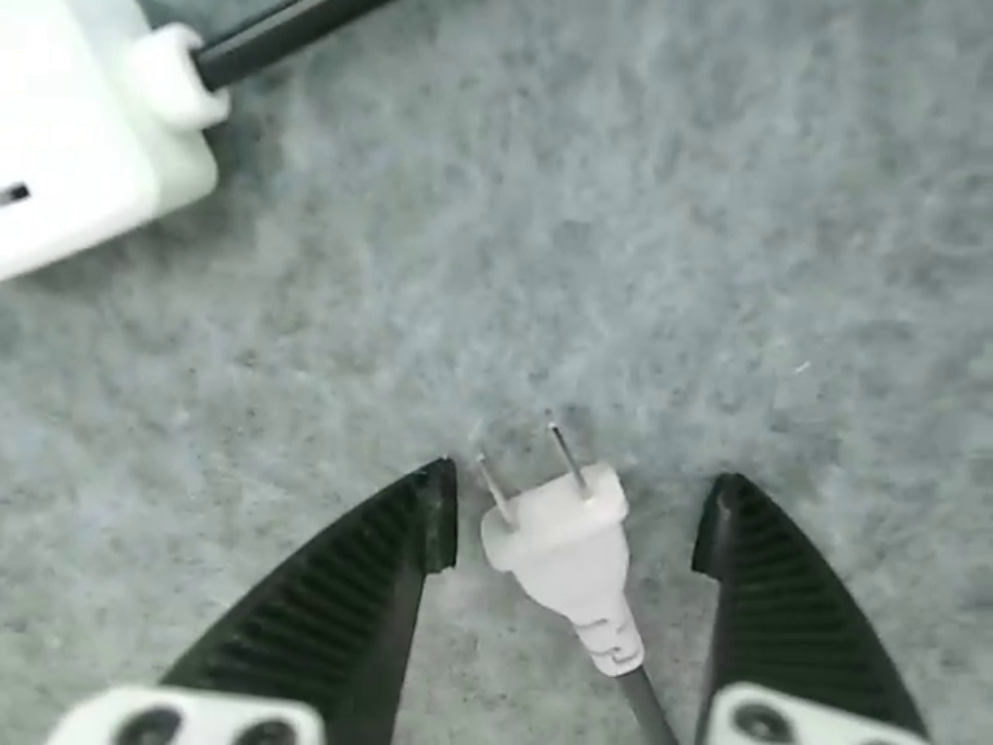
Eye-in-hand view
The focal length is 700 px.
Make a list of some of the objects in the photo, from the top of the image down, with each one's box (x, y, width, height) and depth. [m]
white power plug: [0, 0, 230, 279], 0.086 m
white power plug: [479, 424, 166, 253], 0.123 m

